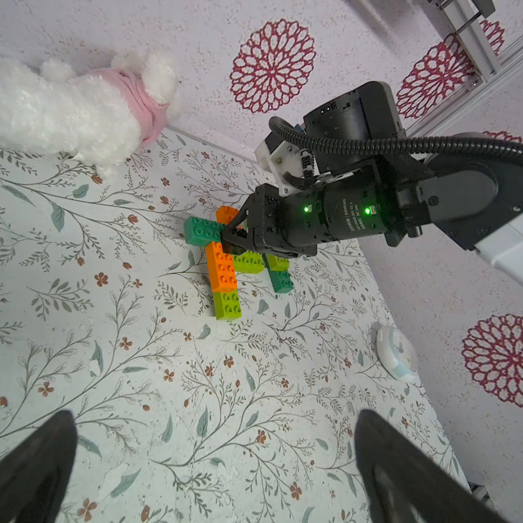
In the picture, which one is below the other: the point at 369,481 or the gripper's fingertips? The point at 369,481.
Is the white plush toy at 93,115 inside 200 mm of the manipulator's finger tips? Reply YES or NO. NO.
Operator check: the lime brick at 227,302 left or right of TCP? Right.
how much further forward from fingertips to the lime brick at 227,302 28.3 cm.
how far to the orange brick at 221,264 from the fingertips 32.2 cm.
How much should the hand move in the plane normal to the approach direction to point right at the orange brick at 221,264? Right: 0.2 cm / down: 10.6 cm.
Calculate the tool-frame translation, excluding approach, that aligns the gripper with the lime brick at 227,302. Right: 1.0 cm / down: 15.1 cm.
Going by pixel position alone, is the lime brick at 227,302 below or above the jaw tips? Above.
